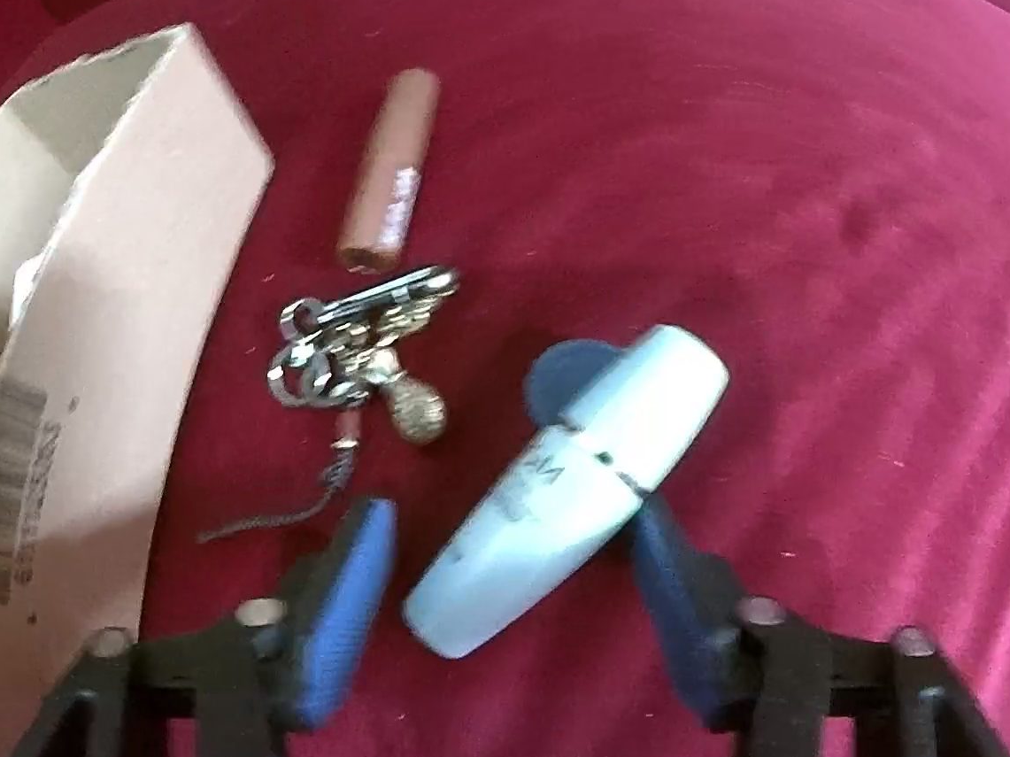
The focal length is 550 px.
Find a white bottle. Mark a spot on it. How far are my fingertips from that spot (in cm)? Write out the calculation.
Where the fingertips would meet: pixel (519, 515), depth: about 12.9 cm
White bottle: pixel (589, 471), depth: about 10.7 cm
Ahead = object depth - fingertip depth = 10.7 - 12.9 = -2.2 cm
Right of the fingertips: about 1.4 cm
Down from the fingertips: about -1.5 cm
Distance = sqrt(ahead^2 + right^2 + down^2) = sqrt((-2.2)^2 + 1.4^2 + (-1.5)^2) = 3.0 cm
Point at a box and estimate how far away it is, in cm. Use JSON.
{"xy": [72, 264], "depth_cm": 9.3}
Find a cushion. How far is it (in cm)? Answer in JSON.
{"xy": [952, 267], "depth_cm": 13.4}
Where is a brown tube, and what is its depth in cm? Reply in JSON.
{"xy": [377, 223], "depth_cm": 14.4}
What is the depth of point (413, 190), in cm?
15.4
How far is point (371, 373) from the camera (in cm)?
13.8
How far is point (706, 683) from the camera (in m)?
0.066
